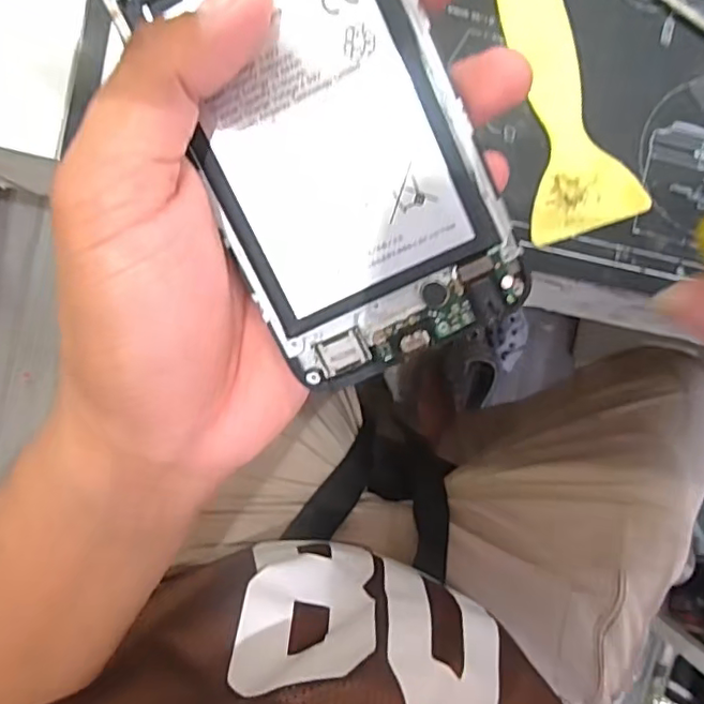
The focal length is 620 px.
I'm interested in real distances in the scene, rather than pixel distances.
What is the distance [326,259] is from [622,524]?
0.412 m

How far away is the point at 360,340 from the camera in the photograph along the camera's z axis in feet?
0.593

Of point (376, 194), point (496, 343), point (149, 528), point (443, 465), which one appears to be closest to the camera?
point (376, 194)

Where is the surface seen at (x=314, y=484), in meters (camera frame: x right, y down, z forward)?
(-0.028, 0.102, 0.477)

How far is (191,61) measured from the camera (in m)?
0.145

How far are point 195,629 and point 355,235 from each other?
24.5 cm

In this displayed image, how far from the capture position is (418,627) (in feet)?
1.038

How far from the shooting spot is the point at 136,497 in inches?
7.34

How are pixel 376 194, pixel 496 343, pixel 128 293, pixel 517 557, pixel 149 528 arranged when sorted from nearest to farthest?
1. pixel 128 293
2. pixel 376 194
3. pixel 149 528
4. pixel 517 557
5. pixel 496 343

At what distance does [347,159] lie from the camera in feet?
0.549

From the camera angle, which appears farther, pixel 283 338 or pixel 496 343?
pixel 496 343

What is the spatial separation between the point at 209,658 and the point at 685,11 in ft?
1.205

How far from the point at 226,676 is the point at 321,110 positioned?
0.252 metres

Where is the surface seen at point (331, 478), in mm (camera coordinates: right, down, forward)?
(-15, 100, 488)

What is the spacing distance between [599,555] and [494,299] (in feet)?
1.229

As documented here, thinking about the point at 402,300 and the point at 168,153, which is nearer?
the point at 168,153

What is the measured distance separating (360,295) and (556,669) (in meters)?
0.404

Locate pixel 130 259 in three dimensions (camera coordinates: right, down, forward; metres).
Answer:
(-0.050, -0.021, 0.143)

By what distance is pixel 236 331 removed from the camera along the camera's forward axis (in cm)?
18.2

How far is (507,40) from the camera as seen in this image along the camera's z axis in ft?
0.873

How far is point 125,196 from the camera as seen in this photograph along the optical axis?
14.2 cm

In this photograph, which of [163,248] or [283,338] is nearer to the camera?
[163,248]

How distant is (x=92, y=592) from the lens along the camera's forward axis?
210 mm
